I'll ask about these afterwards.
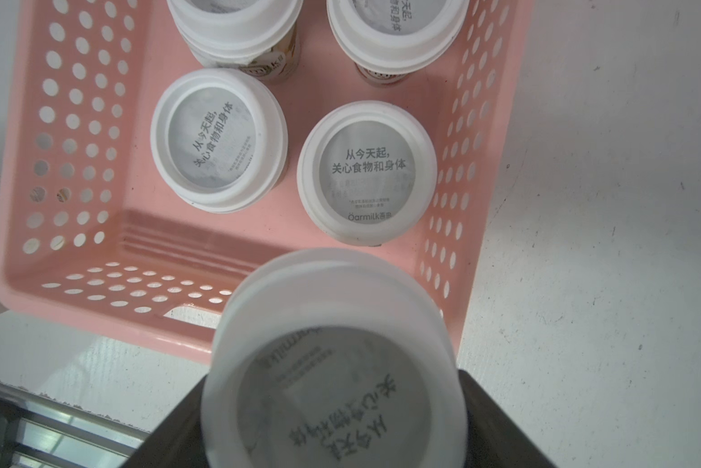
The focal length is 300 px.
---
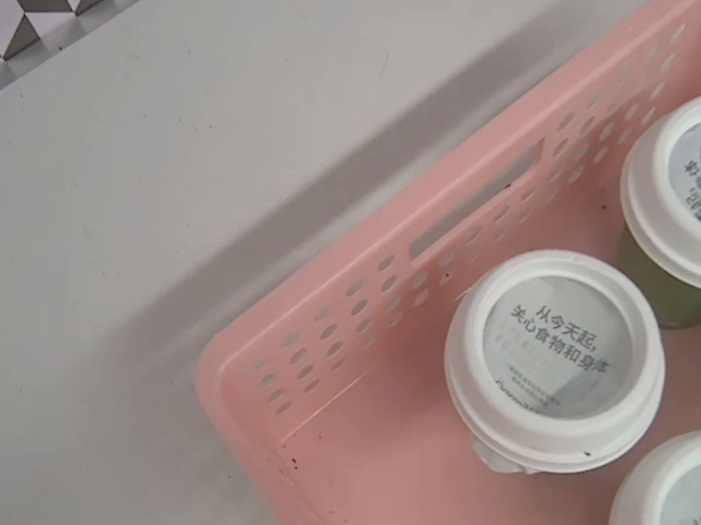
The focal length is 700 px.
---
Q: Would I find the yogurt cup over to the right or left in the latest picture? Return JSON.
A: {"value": "right"}
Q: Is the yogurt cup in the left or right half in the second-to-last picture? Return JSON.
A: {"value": "left"}
